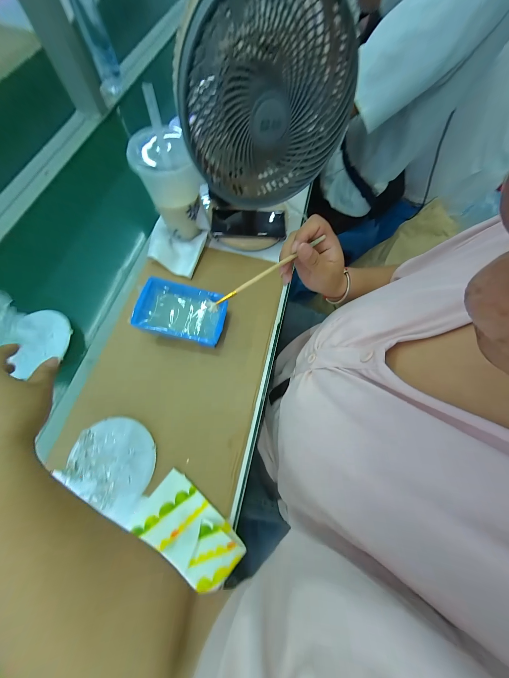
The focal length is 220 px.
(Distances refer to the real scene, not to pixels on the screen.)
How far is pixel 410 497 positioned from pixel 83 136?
1065mm

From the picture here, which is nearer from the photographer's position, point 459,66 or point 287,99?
point 287,99

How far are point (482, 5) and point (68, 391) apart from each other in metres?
0.890

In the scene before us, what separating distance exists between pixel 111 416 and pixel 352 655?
37.3cm

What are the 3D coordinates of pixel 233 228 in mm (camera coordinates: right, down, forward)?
(-67, -347, 685)

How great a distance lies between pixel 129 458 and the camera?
342 mm

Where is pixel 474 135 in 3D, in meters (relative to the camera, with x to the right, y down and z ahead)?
(0.732, -0.678, 0.728)

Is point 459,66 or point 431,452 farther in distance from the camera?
point 459,66

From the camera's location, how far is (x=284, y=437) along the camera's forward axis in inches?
11.13

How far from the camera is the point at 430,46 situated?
35.4 cm

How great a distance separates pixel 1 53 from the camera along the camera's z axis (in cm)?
91.4

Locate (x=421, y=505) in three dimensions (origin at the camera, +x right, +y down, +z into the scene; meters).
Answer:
(0.099, 0.099, 0.129)

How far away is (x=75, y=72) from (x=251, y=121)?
2.324ft

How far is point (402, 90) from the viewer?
400mm

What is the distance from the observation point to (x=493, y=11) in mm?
333

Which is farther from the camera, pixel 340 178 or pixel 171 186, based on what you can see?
pixel 340 178

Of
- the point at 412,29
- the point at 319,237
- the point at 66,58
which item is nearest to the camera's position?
the point at 319,237

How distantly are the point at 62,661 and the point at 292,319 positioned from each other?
1.626ft

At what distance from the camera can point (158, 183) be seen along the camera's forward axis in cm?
36.8

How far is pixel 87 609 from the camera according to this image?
5.40 inches

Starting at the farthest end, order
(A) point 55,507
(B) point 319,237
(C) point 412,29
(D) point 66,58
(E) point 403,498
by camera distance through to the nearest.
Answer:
(D) point 66,58 → (C) point 412,29 → (B) point 319,237 → (A) point 55,507 → (E) point 403,498

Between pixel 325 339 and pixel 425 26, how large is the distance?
1.743 feet

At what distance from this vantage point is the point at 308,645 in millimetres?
110
